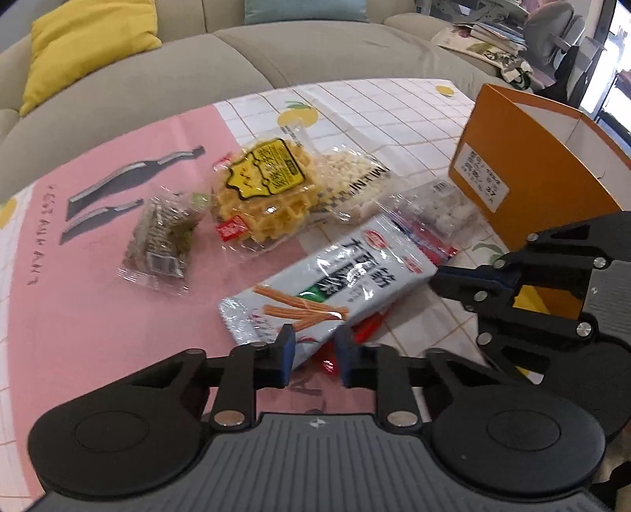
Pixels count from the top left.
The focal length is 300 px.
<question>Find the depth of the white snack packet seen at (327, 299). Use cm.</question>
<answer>Roughly 18 cm.</answer>
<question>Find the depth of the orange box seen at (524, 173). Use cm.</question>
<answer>Roughly 19 cm.</answer>
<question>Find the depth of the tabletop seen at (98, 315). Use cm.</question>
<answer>Roughly 17 cm.</answer>
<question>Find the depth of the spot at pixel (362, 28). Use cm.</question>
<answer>Roughly 67 cm.</answer>
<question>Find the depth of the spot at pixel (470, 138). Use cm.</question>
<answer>Roughly 24 cm.</answer>
